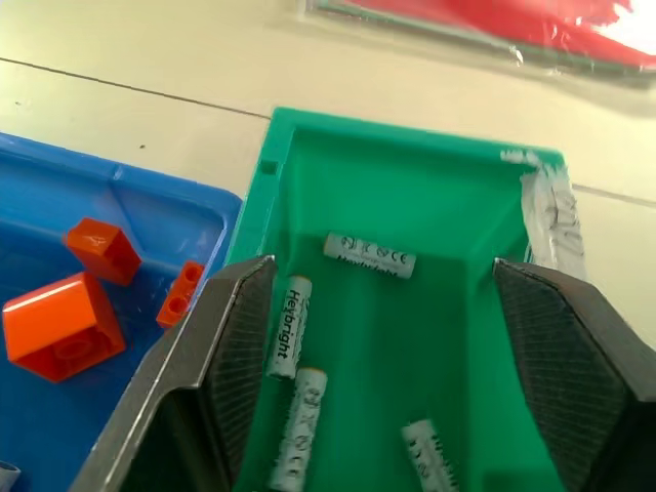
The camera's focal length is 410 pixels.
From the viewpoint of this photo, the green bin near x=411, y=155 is 171 mm away.
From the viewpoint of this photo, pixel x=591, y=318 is 67 mm away.
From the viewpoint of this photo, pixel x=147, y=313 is 193 mm away.
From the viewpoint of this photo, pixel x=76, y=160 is 195 mm away.
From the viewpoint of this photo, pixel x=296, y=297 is 195 mm away.
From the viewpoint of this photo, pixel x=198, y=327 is 66 mm away.
